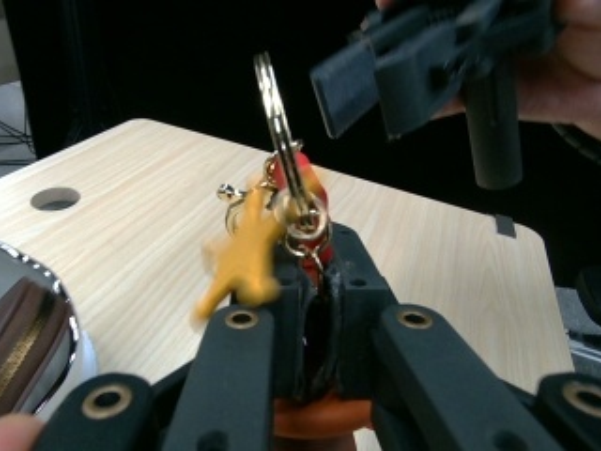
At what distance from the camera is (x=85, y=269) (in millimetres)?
340

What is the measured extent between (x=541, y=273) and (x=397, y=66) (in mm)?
392

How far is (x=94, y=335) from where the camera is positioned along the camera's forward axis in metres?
0.288

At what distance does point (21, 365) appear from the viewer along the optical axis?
0.154m

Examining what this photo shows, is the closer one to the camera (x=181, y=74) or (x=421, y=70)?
(x=421, y=70)

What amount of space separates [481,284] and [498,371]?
10.4 centimetres

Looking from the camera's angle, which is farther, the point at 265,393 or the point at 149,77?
the point at 149,77

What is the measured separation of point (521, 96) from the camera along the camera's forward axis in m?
0.224

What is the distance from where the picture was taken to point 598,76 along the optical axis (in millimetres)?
215

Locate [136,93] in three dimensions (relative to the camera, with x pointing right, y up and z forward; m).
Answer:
(-0.508, 0.408, 1.218)

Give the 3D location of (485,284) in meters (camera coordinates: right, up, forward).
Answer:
(0.178, -0.057, 0.408)

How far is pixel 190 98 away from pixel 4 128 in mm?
1117

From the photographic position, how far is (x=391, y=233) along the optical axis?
0.452 m

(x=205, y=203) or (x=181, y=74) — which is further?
(x=181, y=74)

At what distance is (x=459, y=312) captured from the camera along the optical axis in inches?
14.47

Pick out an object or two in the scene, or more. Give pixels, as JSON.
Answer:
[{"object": "yellow figure charm", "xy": [243, 258]}, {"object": "keychain", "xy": [290, 202]}]

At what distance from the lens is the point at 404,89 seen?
0.453 ft

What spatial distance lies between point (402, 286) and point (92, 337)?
0.869 feet
